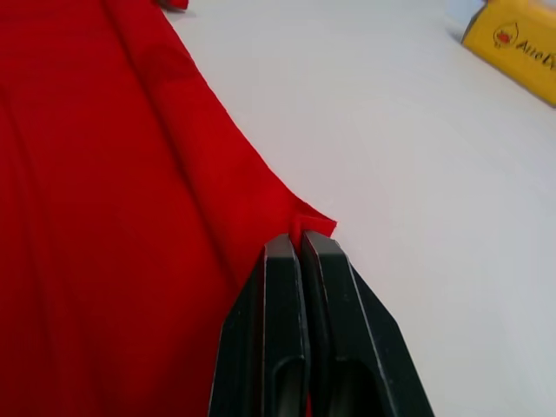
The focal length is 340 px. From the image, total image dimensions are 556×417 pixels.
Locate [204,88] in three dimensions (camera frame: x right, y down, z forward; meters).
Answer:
(-0.042, -0.066, 0.191)

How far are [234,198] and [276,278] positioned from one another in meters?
0.071

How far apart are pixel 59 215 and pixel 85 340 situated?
0.051 m

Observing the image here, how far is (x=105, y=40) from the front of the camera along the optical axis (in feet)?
0.699

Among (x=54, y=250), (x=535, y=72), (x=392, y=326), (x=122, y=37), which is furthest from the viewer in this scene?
(x=535, y=72)

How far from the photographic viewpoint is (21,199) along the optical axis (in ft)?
0.425

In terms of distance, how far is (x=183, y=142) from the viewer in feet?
0.513

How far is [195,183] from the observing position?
14.3 cm

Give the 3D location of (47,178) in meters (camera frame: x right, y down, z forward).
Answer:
(-0.094, -0.011, 0.137)

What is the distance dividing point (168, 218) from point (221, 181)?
0.026 metres

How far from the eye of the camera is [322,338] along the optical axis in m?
0.061

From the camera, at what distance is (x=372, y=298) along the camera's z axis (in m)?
0.067

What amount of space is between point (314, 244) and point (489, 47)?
56.3 centimetres

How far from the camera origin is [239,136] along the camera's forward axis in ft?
0.559

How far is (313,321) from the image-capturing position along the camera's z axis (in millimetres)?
66

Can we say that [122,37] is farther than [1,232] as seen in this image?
Yes

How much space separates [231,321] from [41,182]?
0.116 m

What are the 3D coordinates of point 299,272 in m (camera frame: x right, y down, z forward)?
(0.005, 0.014, 0.073)

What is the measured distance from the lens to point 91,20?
0.223 meters

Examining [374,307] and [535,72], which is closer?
[374,307]

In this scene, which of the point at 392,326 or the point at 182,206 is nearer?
the point at 392,326

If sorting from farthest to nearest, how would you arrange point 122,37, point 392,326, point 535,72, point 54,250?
1. point 535,72
2. point 122,37
3. point 54,250
4. point 392,326

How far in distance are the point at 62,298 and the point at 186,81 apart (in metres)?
0.128
